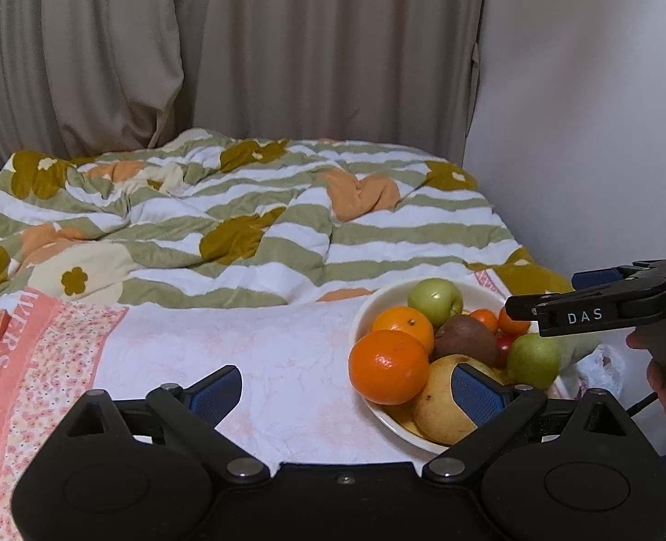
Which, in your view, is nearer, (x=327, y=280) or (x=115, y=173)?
(x=327, y=280)

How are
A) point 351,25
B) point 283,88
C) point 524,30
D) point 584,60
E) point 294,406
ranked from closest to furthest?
point 294,406, point 584,60, point 524,30, point 351,25, point 283,88

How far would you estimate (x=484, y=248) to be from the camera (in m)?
0.765

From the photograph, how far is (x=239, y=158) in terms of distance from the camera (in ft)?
3.414

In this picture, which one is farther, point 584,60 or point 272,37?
point 272,37

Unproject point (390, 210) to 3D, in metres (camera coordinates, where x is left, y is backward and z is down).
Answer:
(-0.149, -0.873, -0.156)

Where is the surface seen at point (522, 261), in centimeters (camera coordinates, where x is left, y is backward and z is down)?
(-38.2, -61.9, -2.2)

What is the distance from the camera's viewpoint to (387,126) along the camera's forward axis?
53.21 inches

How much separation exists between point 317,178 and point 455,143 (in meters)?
0.728

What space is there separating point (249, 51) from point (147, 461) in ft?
4.459

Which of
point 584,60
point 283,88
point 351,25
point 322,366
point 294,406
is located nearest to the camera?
point 294,406

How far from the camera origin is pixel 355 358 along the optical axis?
0.789 ft

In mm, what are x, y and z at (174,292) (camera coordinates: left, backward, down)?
(310, -619, 39)

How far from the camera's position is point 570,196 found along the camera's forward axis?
75.4 cm

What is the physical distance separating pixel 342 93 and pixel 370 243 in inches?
30.67

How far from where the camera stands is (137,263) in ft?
2.131

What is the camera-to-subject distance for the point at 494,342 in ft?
0.911

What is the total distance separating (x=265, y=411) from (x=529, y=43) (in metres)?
1.187

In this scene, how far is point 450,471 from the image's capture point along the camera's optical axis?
5.7 cm

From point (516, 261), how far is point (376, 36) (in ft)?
3.200

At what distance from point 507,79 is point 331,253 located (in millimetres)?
873

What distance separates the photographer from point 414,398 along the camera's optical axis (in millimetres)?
245
